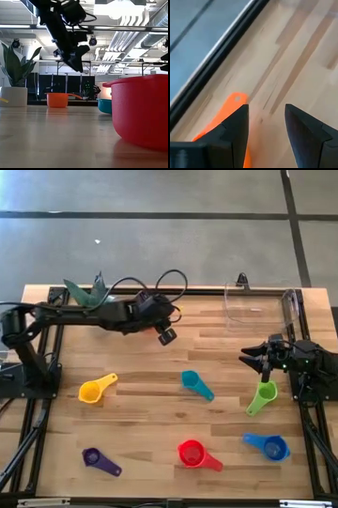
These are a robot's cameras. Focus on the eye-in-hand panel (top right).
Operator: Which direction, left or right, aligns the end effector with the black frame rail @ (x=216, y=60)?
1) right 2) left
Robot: 2
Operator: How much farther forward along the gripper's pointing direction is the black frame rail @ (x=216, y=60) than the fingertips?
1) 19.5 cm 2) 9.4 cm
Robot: 1
